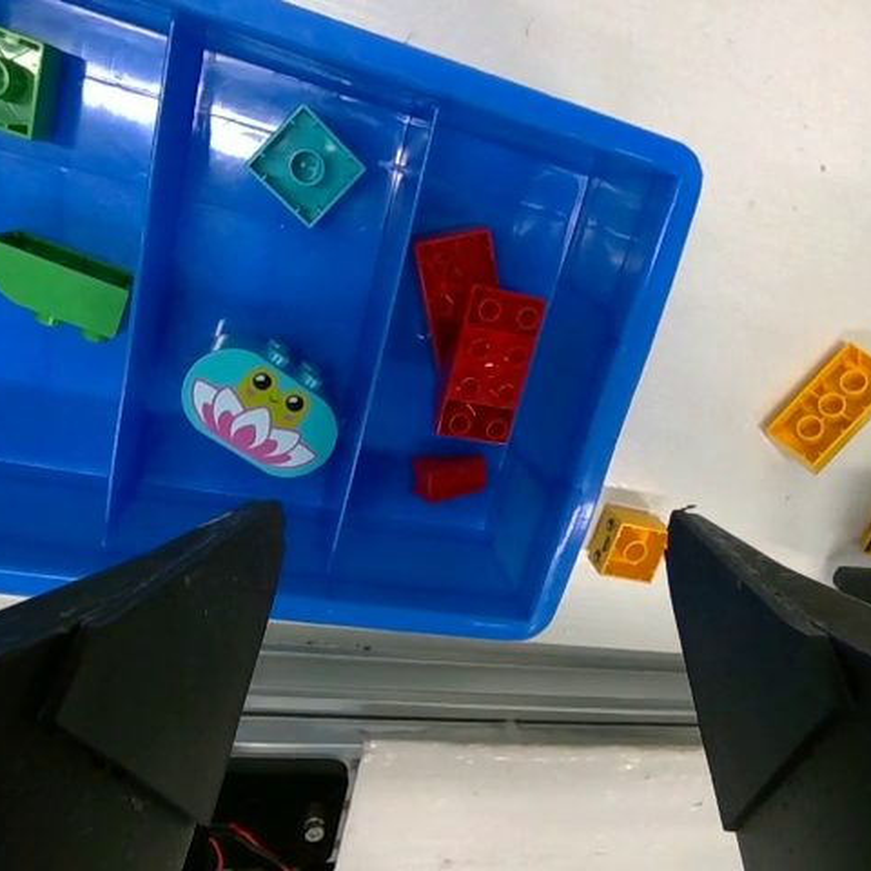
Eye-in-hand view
1. Turning the camera which way, right or left, would succeed in moving the bright-blue divided plastic tray at x=60, y=461 toward the centre of the frame?
left
2. Sliding the bright-blue divided plastic tray at x=60, y=461 straight sideways out of the frame, which way is the shorter trip, right or left?
left
